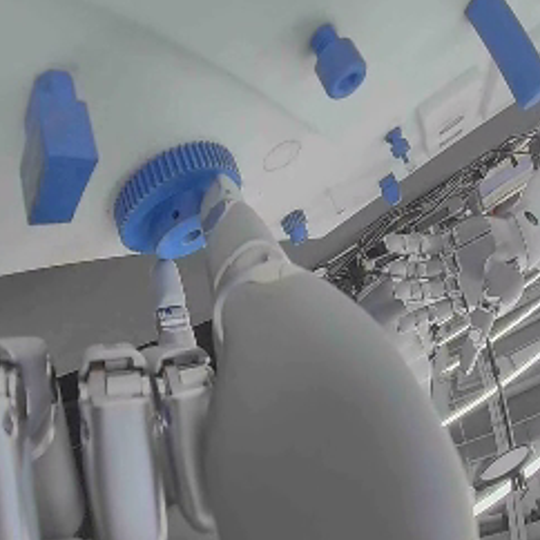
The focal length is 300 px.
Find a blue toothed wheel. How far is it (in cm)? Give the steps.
Location: (172, 199)
Edges: (139, 252), (206, 142)
Apparent size = √((206 − 139)² + (252 − 142)²) = 129 px
True size ≈ 5.0 cm
Distance from the camera = focal length × true size / apparent size = 300 × 5.0 / 129 = 11.6 cm
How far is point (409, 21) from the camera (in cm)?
7.5
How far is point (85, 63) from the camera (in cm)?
5.9
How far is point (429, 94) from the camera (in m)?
0.159
